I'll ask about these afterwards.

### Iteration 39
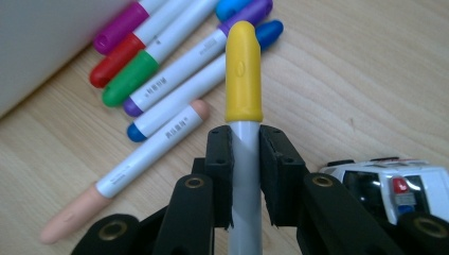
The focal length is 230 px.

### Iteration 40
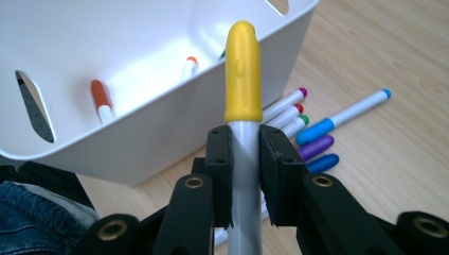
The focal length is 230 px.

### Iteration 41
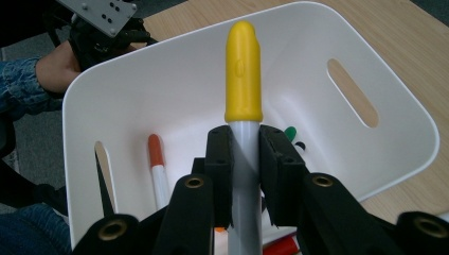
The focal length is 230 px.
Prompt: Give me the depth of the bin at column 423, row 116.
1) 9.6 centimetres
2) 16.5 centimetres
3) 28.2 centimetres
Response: 2)

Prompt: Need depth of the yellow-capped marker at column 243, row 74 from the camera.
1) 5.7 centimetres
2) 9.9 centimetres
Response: 2)

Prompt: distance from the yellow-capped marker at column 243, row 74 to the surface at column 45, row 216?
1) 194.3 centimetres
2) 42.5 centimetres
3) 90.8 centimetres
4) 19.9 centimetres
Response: 2)

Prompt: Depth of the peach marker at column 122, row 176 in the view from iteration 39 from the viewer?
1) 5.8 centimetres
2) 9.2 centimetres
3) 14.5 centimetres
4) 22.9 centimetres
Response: 3)

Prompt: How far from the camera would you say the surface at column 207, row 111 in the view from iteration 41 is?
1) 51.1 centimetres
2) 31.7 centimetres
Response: 2)

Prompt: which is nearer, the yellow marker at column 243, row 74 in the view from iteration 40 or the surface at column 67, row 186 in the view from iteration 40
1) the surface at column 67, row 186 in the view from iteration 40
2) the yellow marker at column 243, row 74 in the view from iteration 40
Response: 2)

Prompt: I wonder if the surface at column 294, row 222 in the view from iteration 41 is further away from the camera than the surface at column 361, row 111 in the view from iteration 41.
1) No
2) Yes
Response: 1)

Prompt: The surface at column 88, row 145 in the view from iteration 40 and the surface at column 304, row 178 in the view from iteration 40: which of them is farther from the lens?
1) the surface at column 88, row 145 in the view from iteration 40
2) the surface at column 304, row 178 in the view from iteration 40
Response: 1)

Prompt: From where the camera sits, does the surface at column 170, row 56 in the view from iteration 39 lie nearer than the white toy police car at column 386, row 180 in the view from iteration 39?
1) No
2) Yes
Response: 1)

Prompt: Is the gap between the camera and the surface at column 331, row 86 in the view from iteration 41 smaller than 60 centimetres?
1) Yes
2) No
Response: 1)

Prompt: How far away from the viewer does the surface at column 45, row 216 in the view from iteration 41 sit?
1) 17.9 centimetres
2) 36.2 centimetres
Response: 2)

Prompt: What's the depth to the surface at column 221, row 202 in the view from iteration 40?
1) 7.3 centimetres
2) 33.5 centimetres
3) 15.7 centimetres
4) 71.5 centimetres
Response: 1)

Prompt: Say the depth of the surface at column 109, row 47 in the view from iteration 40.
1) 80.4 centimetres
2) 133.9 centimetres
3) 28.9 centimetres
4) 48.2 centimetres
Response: 3)

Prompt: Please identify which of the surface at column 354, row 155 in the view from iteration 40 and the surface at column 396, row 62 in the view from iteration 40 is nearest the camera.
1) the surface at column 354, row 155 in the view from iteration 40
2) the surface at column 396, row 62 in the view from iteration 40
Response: 1)

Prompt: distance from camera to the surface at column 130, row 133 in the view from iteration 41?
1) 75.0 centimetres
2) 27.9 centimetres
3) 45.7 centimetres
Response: 2)

